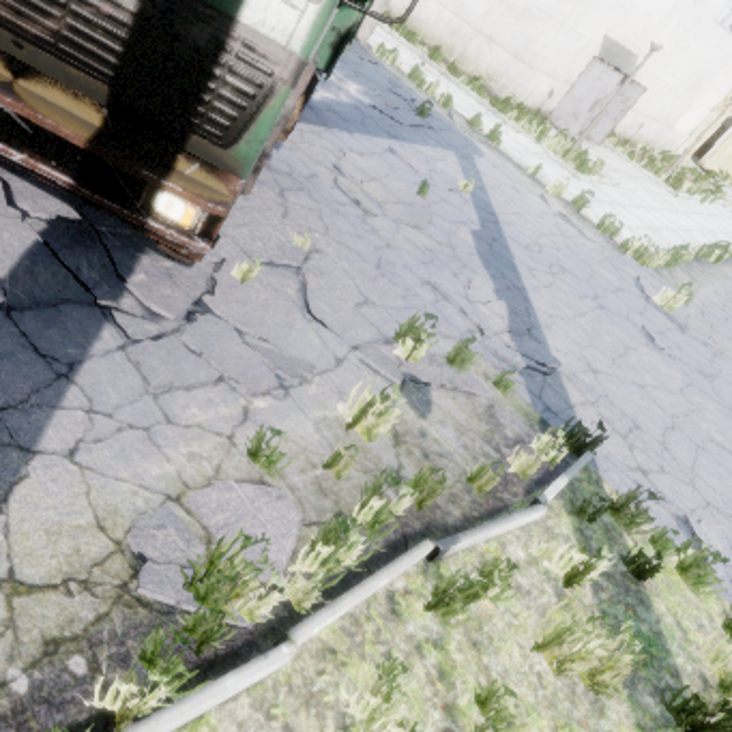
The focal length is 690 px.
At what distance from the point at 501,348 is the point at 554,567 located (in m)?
3.06

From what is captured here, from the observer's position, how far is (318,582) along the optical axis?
12.3ft

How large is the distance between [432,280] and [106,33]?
565cm

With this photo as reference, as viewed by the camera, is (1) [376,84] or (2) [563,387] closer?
(2) [563,387]

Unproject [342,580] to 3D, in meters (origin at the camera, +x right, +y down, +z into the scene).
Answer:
(-0.17, 1.31, 4.24)

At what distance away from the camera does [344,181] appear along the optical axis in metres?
9.38

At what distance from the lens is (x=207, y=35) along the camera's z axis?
3.46 metres

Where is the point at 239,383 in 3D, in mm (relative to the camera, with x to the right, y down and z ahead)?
(-954, 124, 4989)

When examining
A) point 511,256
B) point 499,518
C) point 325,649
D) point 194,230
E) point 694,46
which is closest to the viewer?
point 325,649

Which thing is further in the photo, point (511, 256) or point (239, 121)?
point (511, 256)

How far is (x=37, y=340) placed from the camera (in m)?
4.18

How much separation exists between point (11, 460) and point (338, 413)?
263 centimetres

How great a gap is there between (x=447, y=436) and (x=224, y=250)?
2.62 m

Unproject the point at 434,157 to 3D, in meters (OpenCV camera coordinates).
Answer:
(1.17, -3.85, 13.07)

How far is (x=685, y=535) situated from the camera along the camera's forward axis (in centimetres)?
725

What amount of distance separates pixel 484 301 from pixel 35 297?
5.81 metres

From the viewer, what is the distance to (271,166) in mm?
8532

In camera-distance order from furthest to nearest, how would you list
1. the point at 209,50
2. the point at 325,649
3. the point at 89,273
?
the point at 89,273 > the point at 325,649 > the point at 209,50

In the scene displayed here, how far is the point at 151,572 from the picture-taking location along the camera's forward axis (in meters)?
3.39

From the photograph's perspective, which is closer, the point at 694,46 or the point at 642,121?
the point at 694,46

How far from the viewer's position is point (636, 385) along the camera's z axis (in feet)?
31.7

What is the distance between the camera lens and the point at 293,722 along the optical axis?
11.1 feet

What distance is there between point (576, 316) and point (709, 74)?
25.5m
